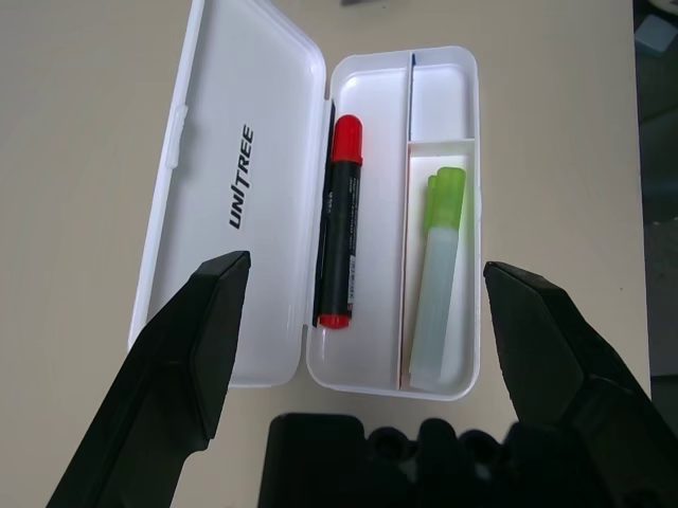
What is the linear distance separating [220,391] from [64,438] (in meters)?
0.214

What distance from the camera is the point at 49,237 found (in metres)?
0.284

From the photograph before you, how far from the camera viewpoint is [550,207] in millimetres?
219

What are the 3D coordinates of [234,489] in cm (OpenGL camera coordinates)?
(-5.4, -12.3, -21.7)

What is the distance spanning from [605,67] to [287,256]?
0.672ft

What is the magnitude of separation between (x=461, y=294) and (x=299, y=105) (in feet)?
0.456

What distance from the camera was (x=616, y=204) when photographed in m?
0.211

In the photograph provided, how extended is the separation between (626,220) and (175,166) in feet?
0.709

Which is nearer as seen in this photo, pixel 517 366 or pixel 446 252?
pixel 517 366

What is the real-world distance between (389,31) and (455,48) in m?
0.052

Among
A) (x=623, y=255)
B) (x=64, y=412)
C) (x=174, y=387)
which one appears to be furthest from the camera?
(x=64, y=412)

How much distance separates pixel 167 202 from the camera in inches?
6.65

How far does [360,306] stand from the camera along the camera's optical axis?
0.225 metres

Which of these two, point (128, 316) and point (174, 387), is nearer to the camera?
point (174, 387)

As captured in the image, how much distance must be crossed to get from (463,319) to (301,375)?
9.0cm

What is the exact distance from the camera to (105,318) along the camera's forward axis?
10.17 inches

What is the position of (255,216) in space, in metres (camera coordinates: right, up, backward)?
(-0.041, 0.019, -0.209)

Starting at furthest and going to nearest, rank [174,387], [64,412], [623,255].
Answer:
[64,412] → [623,255] → [174,387]

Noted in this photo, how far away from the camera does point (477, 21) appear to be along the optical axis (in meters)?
0.257

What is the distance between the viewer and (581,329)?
84mm

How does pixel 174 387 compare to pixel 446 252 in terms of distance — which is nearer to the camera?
pixel 174 387

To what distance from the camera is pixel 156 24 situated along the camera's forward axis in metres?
0.314

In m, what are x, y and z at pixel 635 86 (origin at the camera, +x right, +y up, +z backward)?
(0.160, 0.091, -0.224)
